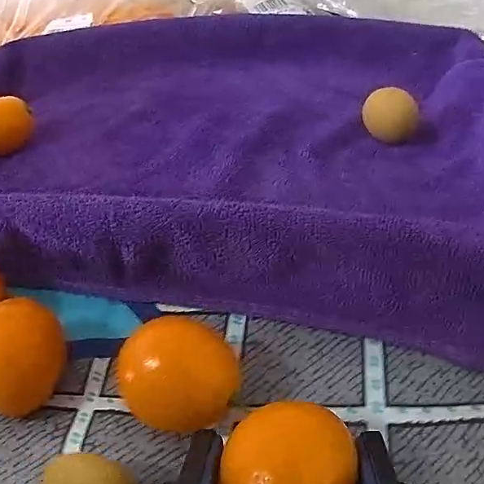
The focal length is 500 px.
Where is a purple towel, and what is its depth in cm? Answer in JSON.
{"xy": [203, 161], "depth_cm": 21.2}
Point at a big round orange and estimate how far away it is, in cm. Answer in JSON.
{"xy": [180, 375], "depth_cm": 12.4}
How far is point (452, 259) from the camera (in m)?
0.129
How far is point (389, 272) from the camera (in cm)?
13.6
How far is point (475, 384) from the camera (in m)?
0.140
